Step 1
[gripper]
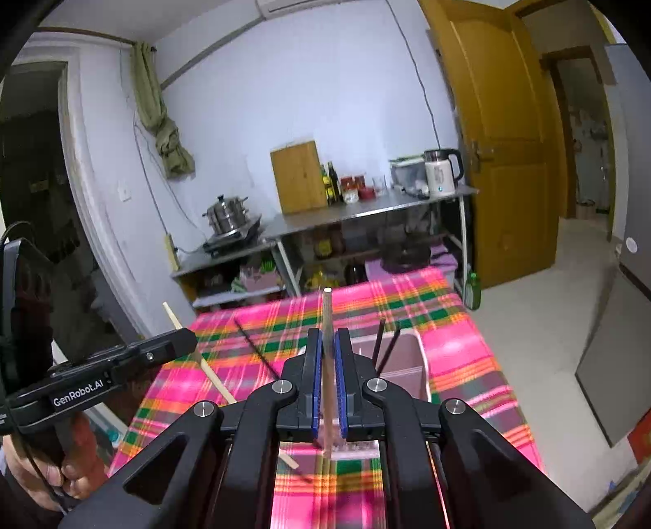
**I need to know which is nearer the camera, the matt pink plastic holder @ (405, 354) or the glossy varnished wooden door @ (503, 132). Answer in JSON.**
{"estimate": "matt pink plastic holder"}

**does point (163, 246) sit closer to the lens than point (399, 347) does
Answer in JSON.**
{"estimate": false}

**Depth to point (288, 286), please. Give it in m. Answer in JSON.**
{"estimate_m": 1.45}

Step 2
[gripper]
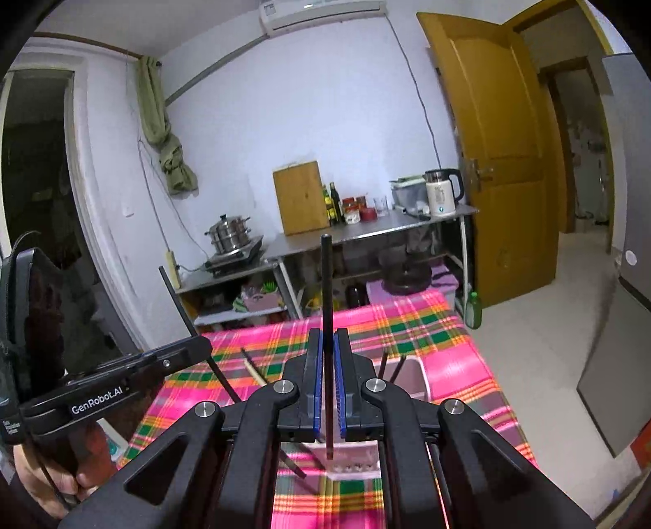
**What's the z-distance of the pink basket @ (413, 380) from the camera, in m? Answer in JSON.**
{"estimate_m": 0.29}

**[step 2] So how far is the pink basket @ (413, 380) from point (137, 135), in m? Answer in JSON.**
{"estimate_m": 1.91}

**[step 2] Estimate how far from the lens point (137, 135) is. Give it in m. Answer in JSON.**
{"estimate_m": 1.16}

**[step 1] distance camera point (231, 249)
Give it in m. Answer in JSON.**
{"estimate_m": 1.38}

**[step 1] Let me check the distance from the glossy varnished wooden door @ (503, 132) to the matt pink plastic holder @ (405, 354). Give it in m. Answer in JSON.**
{"estimate_m": 1.51}

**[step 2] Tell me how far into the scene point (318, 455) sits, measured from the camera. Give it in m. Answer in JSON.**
{"estimate_m": 0.24}

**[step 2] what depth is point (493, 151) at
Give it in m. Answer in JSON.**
{"estimate_m": 1.13}

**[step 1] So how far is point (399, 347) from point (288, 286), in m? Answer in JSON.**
{"estimate_m": 1.20}

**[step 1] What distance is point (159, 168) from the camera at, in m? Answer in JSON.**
{"estimate_m": 1.39}

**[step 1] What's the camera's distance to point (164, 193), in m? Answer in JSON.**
{"estimate_m": 1.42}

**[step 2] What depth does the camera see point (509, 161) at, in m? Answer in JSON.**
{"estimate_m": 1.14}

